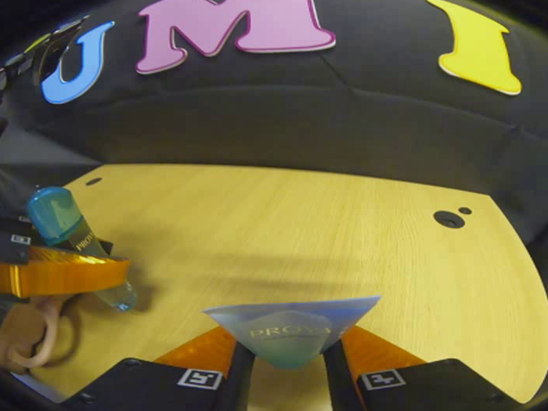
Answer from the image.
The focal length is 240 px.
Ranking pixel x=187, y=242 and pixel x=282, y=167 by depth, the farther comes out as pixel x=282, y=167.
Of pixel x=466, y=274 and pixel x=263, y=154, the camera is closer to pixel x=466, y=274.
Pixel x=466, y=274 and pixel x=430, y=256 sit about 0.061 m from each other.
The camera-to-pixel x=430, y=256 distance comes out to 0.238 m.
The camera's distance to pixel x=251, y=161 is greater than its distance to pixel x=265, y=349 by 0.432 m.
